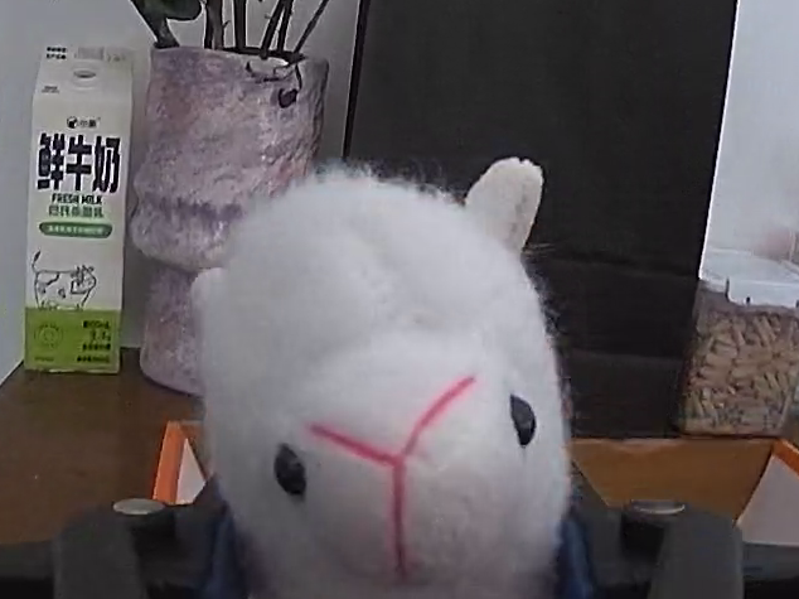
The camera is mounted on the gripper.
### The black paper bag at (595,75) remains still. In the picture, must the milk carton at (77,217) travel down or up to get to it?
up

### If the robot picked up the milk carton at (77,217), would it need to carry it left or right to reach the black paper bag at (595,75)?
right

